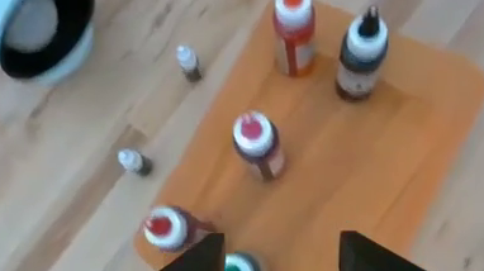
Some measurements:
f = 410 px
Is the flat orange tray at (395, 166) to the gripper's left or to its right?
Right
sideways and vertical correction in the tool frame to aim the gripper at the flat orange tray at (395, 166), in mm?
123 millimetres to the right / 58 millimetres down
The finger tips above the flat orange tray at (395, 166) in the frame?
No
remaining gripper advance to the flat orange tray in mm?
256 millimetres
